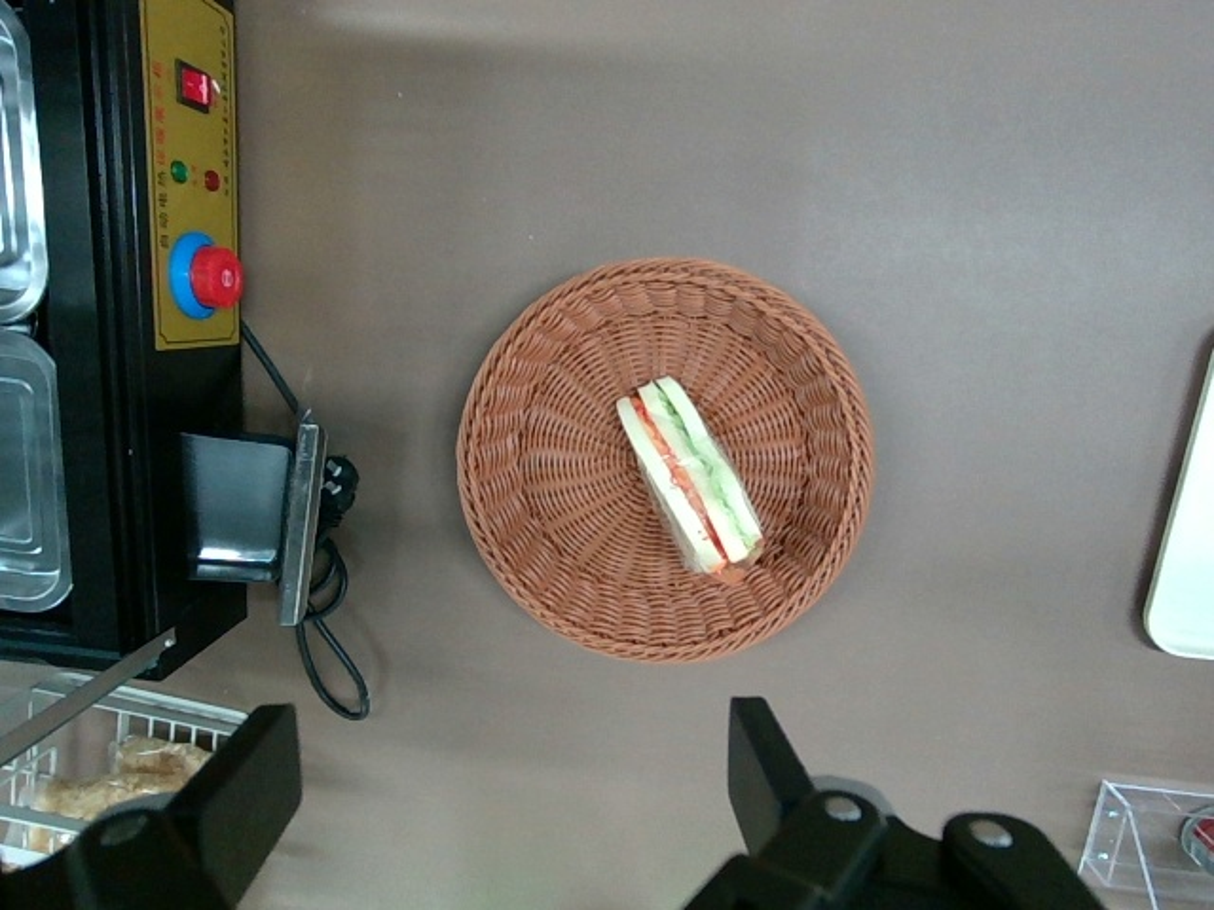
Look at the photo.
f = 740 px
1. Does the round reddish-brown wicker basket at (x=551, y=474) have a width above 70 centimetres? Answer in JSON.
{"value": false}
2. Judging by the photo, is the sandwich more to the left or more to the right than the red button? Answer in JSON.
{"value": "right"}
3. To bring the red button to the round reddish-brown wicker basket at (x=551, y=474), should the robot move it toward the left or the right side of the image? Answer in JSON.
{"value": "right"}
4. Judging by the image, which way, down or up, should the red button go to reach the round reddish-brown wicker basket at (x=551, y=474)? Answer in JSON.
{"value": "down"}
